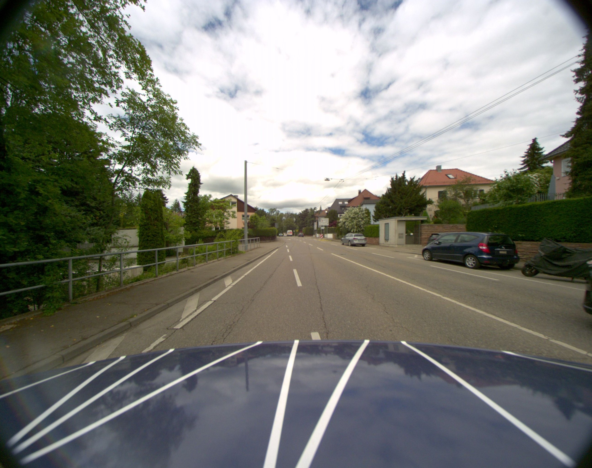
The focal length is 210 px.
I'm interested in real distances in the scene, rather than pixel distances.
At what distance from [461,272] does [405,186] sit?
2339 centimetres

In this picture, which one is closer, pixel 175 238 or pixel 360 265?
pixel 360 265

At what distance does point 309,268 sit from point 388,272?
134 inches

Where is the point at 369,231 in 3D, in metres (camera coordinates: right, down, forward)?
(9.20, -0.62, 26.27)

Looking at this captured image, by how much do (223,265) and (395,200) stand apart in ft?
84.3

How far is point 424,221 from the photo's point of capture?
2126 centimetres

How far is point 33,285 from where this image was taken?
169 inches

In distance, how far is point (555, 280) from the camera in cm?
658

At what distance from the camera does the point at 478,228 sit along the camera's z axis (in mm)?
12285

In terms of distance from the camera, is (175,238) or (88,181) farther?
(175,238)

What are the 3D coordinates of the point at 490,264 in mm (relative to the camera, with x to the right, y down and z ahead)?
(7672, 1121, 8275)

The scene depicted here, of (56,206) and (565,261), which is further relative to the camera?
(565,261)

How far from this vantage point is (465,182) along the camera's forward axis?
1044 inches

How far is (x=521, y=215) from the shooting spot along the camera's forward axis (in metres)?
10.0

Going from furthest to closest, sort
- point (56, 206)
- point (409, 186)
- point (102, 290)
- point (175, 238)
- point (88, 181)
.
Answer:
point (409, 186), point (175, 238), point (102, 290), point (88, 181), point (56, 206)

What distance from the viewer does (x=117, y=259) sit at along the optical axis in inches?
225

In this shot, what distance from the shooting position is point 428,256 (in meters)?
11.3

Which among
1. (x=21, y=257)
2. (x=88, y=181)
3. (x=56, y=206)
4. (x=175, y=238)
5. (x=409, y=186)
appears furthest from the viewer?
(x=409, y=186)

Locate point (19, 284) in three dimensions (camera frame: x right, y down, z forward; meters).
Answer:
(-5.58, 0.96, 4.17)

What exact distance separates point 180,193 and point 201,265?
180 inches

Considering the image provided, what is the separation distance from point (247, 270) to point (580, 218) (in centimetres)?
1372

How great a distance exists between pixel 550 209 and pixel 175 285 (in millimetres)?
15257

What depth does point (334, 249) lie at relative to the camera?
20.1m
